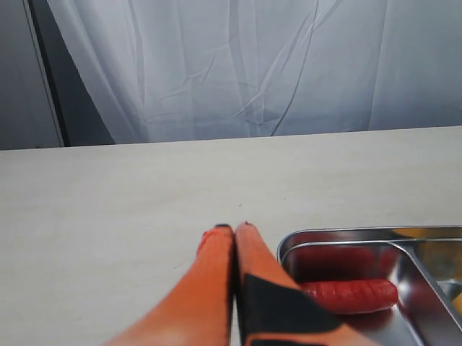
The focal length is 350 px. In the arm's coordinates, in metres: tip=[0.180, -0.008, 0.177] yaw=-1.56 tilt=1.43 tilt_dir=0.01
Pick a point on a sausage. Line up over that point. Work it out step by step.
Sausage: at (351, 297)
Spot straight below the gripper: below the picture
Offset right in the picture ~ 0.111 m
Offset up in the picture ~ 0.129 m
Picture right, in the arm's axes = (cos(yaw), sin(yaw)) = (cos(-1.56), sin(-1.56)) = (0.011, -1.000)
Picture up, in the arm's axes = (-sin(yaw), cos(yaw)) = (1.000, 0.011)
Move = offset right * picture right + offset up * picture up = 0.111 * (0.011, -1.000) + 0.129 * (1.000, 0.011) = (0.130, -0.110) m
Goal = tip + move = (0.180, -0.008) + (0.130, -0.110) = (0.310, -0.118) m
Length of the move = sqrt(0.130**2 + (-0.110)**2) = 0.170 m
Already lined up (within 0.02 m)? 0.170 >= 0.02, so no
